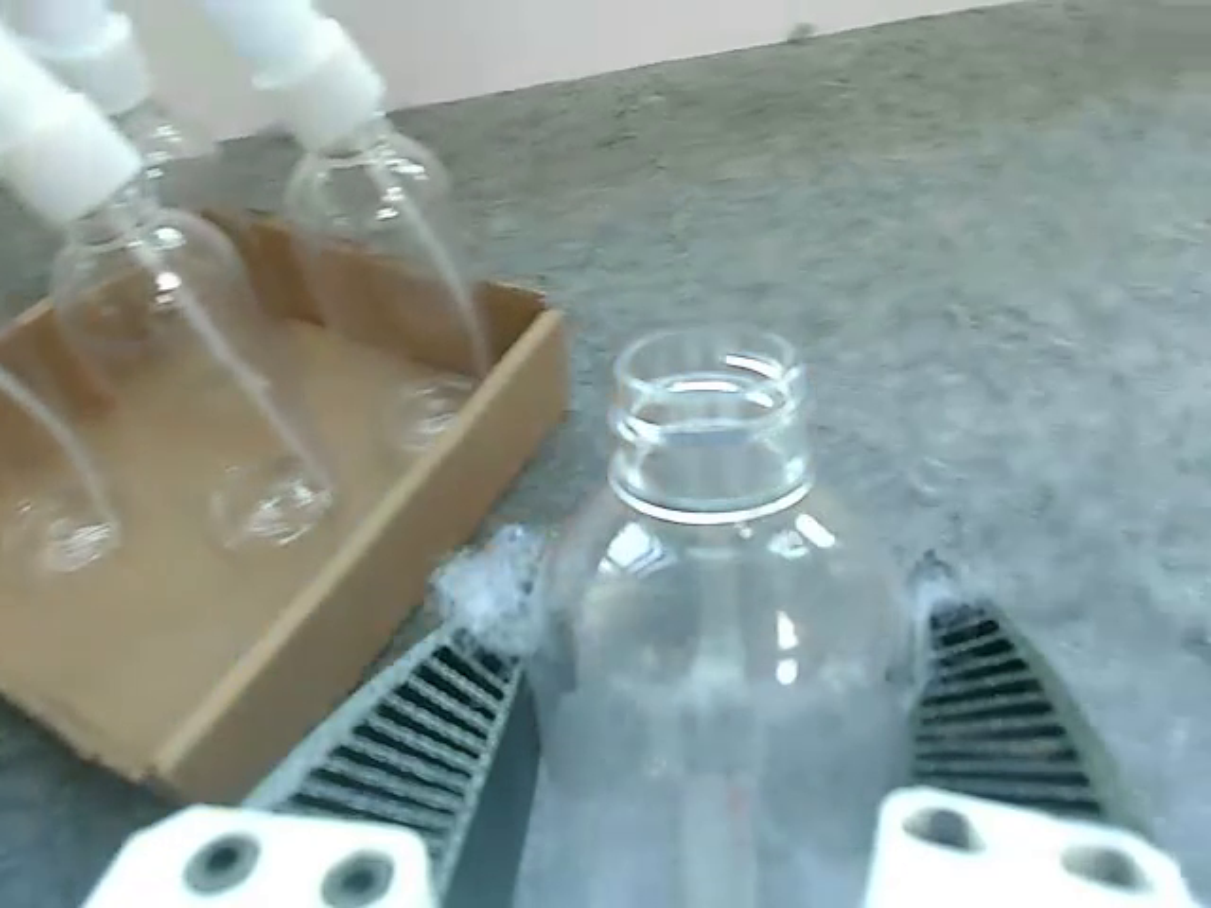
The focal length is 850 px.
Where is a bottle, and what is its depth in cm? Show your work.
Location: (725, 663)
Endpoints: (544, 614), (910, 626)
Apparent size = √((910 − 544)² + (626 − 614)²) = 366 px
Real size ≈ 4.7 cm
Distance from the camera = focal length × real size / apparent size = 850 × 4.7 / 366 = 10.9 cm
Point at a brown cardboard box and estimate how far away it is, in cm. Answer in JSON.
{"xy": [178, 661], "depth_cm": 22.8}
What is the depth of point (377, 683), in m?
0.10
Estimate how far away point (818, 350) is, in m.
0.29
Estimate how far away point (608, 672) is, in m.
0.11
